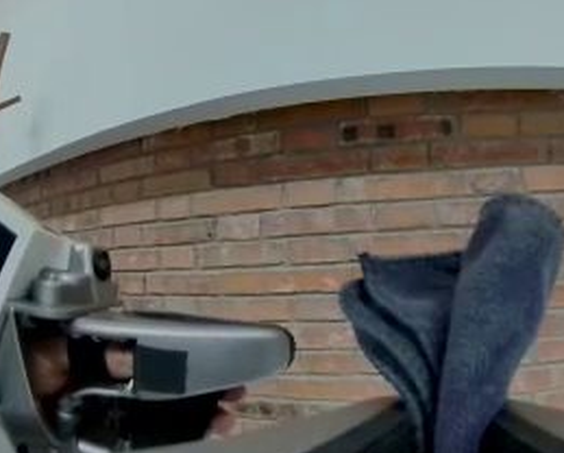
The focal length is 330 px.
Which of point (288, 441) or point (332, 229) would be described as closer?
point (288, 441)

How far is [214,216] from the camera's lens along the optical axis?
0.800m

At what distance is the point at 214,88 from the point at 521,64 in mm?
537

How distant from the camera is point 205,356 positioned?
0.157 m

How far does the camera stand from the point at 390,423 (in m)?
0.081

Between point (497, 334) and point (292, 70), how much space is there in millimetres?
566

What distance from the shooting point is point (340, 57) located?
1.693ft

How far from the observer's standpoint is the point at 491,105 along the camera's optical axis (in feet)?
1.696

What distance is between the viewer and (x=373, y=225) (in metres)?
0.624

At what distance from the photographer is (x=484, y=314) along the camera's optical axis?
3.10 inches

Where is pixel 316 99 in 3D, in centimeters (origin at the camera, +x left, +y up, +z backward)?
(-5.4, 24.0, -61.7)

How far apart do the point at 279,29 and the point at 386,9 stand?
0.632 feet

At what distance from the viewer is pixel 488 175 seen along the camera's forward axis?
519mm

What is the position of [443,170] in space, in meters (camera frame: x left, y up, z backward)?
(-0.292, 0.110, -0.561)

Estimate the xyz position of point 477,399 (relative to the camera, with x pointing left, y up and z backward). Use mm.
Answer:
(-47, -47, -69)

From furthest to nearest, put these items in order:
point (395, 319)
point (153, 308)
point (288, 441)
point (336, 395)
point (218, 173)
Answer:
point (153, 308) → point (218, 173) → point (336, 395) → point (395, 319) → point (288, 441)

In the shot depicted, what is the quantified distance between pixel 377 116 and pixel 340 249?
0.907 feet

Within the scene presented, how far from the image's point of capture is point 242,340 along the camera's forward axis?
6.48 inches

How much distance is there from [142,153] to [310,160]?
487 millimetres

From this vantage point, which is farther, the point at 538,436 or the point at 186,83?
the point at 186,83

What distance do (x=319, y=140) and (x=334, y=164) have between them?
0.204 feet

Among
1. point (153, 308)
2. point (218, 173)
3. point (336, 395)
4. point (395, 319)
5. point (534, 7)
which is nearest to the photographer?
point (395, 319)

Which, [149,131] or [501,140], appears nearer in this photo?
[501,140]
